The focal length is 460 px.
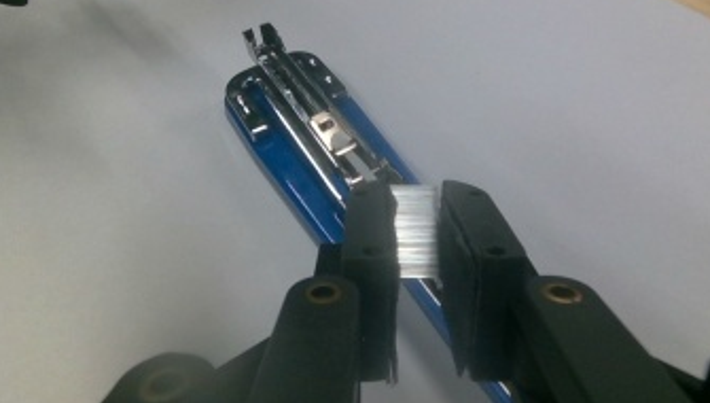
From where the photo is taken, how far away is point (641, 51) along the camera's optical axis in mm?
251

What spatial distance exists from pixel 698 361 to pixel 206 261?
0.189 m

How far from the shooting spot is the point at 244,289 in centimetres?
18.9

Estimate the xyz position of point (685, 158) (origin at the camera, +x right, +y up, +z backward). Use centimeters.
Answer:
(15.4, 2.0, -20.6)

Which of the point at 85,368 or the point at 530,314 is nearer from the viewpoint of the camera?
the point at 530,314

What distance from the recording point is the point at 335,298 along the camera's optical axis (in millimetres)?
68

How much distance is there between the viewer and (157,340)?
0.590 feet

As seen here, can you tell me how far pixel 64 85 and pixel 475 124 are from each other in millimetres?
240

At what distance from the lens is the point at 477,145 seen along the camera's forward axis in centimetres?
22.2

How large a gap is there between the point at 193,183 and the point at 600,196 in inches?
7.38

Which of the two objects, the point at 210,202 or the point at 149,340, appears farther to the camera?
the point at 210,202

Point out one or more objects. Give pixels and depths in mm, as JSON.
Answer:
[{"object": "metal staple channel", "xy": [289, 85], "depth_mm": 215}]

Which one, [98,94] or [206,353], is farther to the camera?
[98,94]

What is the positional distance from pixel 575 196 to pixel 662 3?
16.9 centimetres

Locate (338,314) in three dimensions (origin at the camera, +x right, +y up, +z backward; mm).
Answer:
(-2, -16, -64)

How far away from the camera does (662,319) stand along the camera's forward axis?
166 mm

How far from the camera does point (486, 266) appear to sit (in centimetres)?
7.3

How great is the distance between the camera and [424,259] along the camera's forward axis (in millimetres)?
92
